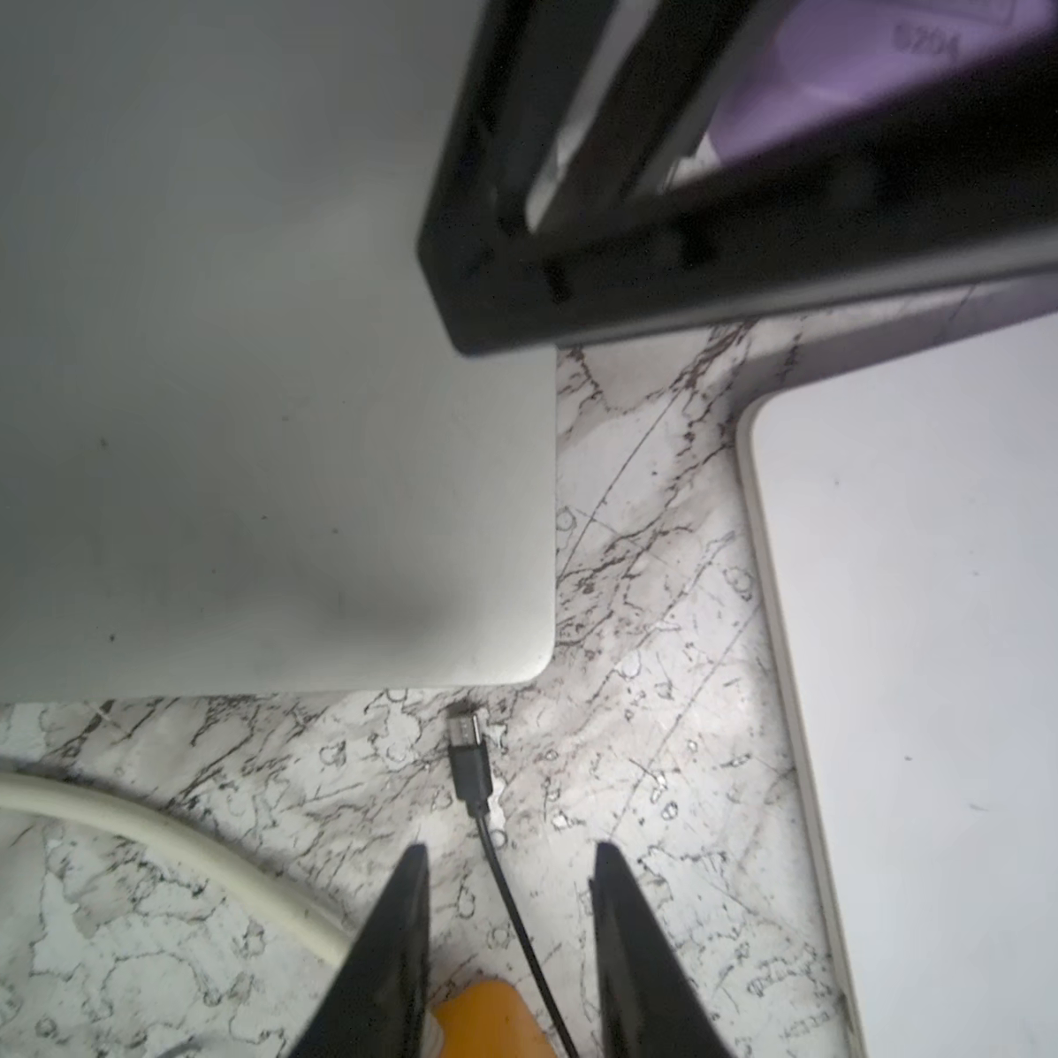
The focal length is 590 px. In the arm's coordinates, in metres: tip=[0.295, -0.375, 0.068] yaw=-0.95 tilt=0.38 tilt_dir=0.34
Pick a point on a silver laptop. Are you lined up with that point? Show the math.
Silver laptop: at (1042, 503)
Where the gripper would land: (472, 729)
Gap right in the picture ≈ 0.134 m
Gap up in the picture ≈ 0.053 m
Picture right, in the arm's axes = (cos(yaw), sin(yaw)) = (cos(-0.95), sin(-0.95)) = (0.582, -0.813)
Picture up, in the arm's axes = (-sin(yaw), cos(yaw)) = (0.813, 0.582)
Move = gap right * picture right + gap up * picture up = 0.134 * (0.582, -0.813) + 0.053 * (0.813, 0.582) = (0.121, -0.078) m
Goal = tip + move = (0.295, -0.375) + (0.121, -0.078) = (0.416, -0.453) m
Length of the move = sqrt(0.121^2 + (-0.078)^2) = 0.144 m
Lined up (within 0.02 m)? 0.144 >= 0.02, so no
